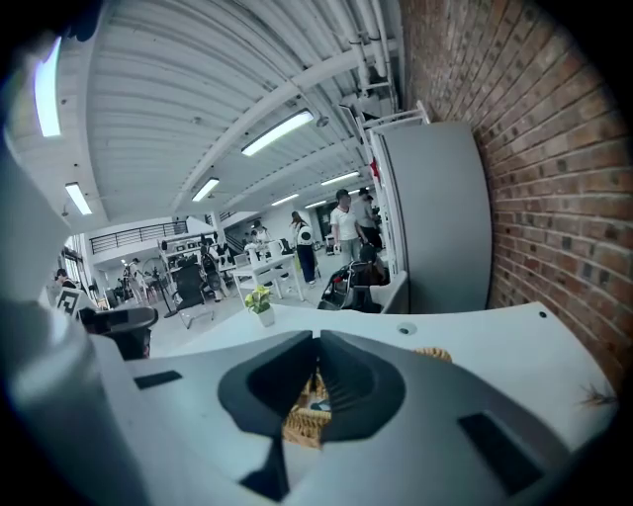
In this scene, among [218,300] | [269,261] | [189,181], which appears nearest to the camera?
[269,261]

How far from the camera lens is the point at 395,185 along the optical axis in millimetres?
681

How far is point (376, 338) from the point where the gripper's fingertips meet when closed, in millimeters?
356

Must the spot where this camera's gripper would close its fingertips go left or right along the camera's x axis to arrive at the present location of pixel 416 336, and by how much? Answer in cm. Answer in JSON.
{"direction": "right", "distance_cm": 27.1}

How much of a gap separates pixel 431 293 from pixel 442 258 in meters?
0.203

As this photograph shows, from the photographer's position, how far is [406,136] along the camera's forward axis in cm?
58.3

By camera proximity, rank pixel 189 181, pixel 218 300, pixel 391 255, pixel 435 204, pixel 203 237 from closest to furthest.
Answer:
pixel 435 204
pixel 391 255
pixel 189 181
pixel 218 300
pixel 203 237

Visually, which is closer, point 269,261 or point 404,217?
point 404,217

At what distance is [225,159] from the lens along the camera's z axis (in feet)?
7.989

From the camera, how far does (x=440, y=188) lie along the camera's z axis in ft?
1.899

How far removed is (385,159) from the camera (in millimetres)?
669

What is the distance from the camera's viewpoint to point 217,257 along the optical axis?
3224 mm

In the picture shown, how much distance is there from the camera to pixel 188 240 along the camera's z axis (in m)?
3.588

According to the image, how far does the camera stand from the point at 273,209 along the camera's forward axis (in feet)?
15.117

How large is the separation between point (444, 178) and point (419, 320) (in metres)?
0.685

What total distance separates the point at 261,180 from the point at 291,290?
3.293 meters

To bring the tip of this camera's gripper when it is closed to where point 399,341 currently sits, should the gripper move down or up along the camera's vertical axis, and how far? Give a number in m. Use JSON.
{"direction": "down", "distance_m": 0.172}

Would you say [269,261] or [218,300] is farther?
[218,300]

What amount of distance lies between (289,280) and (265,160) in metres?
2.890

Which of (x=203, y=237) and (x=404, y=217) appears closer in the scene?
(x=404, y=217)

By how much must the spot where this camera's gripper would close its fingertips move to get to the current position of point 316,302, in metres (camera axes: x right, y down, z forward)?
(-0.004, 0.693, 2.157)

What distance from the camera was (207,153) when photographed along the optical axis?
2.023 metres

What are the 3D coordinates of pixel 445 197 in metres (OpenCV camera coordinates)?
(0.637, -0.287, 0.578)

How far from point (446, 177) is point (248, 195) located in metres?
4.808

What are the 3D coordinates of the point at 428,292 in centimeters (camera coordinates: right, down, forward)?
(62.5, 20.7, 70.9)

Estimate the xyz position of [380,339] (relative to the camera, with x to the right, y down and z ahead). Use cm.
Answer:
(17.3, 23.0, 35.8)

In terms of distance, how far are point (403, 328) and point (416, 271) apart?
18.77 inches
